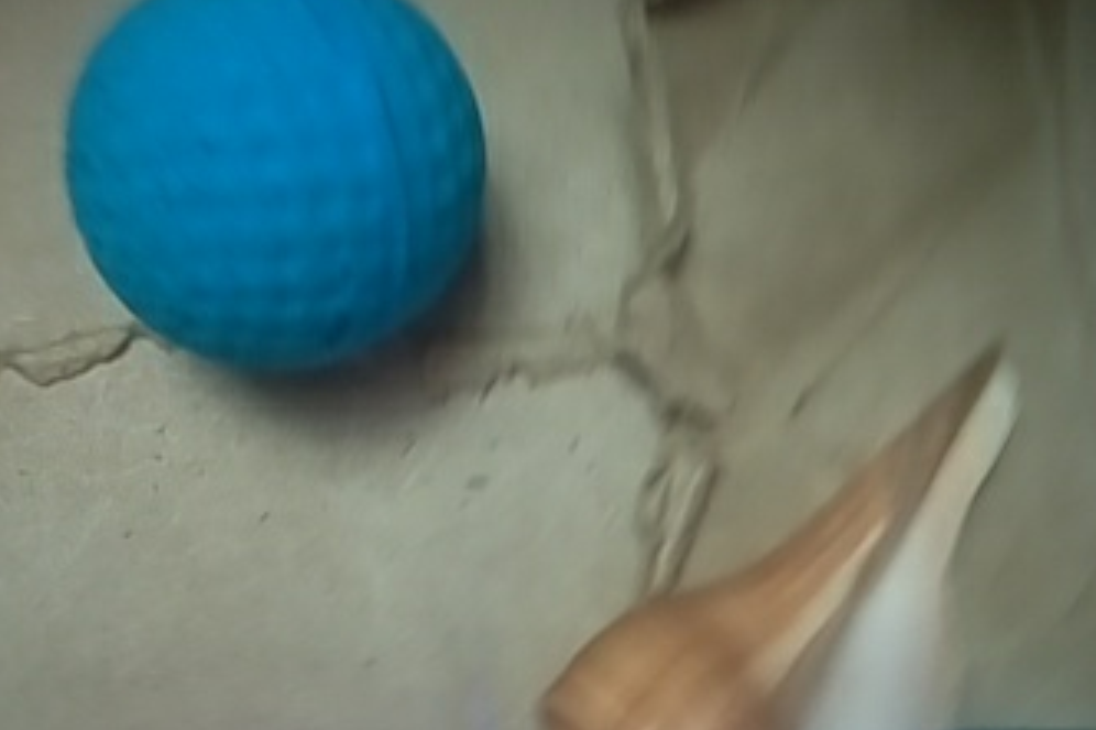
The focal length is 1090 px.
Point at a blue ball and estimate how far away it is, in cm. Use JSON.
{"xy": [278, 143], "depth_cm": 9.5}
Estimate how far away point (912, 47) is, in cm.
13.1
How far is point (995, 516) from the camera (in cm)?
12.6
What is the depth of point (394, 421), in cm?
12.6
